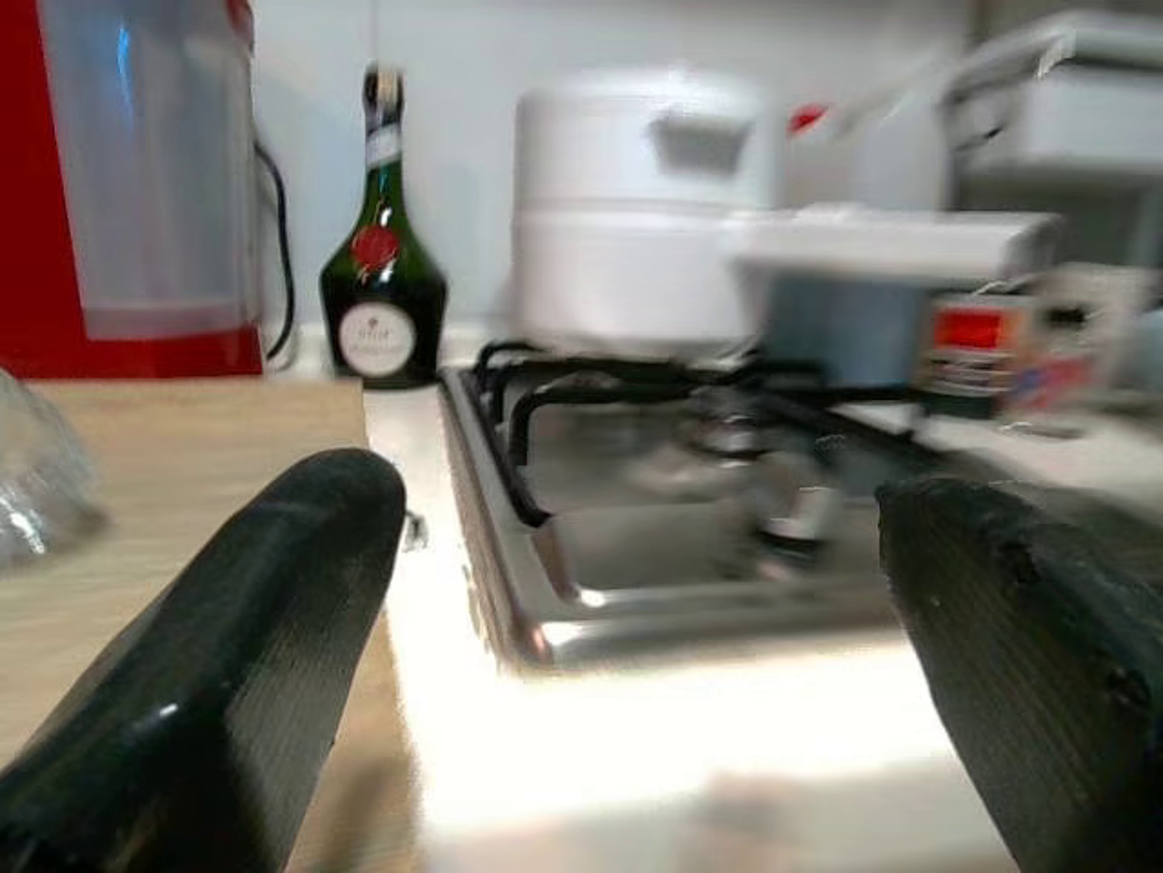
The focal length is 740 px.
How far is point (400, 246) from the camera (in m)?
0.566
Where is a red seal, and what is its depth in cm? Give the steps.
Position in the image: (375, 244)
Endpoints: (351, 250), (397, 250)
Size in pixels = 397 − 351 = 46 px
True size ≈ 3.4 cm
Distance = focal length × true size ÷ size in pixels = 740 × 3.4 ÷ 46 = 54.7 cm
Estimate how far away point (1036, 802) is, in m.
0.070
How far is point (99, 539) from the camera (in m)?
0.259
